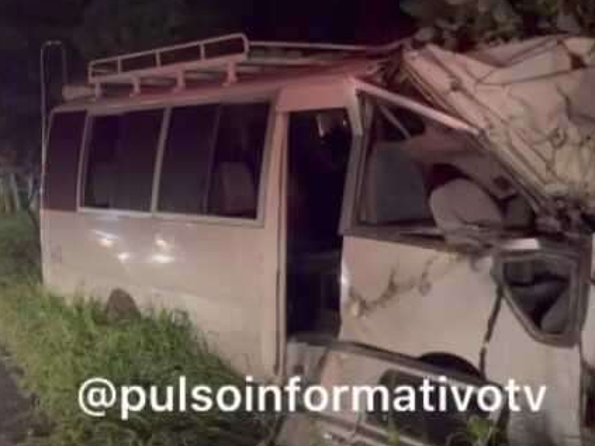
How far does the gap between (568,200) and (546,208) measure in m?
0.10

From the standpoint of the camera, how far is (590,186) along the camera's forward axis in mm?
4596

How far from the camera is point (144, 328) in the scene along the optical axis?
7193 millimetres

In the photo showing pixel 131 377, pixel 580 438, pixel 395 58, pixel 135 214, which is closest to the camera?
pixel 580 438

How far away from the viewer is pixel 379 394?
197 inches

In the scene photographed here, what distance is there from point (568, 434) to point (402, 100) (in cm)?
176

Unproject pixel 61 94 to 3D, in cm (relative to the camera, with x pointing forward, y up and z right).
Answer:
(999, 121, -223)

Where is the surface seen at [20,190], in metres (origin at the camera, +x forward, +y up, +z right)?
(24.71, 0.76, -6.50)

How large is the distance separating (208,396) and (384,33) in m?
6.62

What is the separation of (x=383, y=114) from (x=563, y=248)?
4.72ft

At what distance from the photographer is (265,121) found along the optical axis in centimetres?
634

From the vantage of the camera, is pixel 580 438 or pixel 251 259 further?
pixel 251 259

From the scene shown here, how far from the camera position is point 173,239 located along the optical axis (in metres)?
7.14

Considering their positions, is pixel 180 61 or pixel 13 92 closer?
pixel 180 61

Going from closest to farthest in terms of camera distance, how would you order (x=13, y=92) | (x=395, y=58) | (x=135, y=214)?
(x=395, y=58), (x=135, y=214), (x=13, y=92)

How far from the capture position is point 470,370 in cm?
479

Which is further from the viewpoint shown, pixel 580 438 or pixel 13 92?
pixel 13 92

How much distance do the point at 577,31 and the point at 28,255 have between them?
1087 cm

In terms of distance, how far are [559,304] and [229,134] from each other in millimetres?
2907

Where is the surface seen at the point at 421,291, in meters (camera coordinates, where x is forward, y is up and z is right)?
(4.92, -0.32, 0.58)

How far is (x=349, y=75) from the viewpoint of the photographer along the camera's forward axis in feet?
17.9

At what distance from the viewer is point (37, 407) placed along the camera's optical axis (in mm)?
7056

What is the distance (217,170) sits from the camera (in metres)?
6.73
